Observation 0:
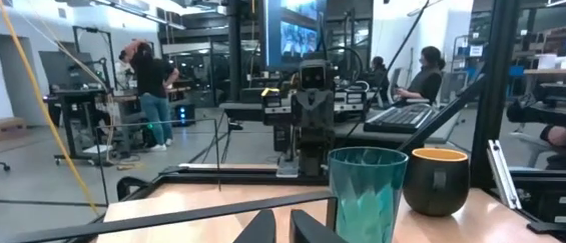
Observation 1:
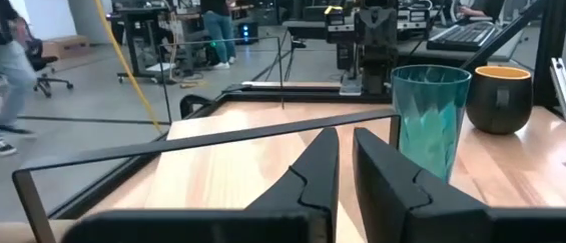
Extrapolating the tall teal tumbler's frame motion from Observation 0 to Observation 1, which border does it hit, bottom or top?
top
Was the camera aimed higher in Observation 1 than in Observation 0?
no
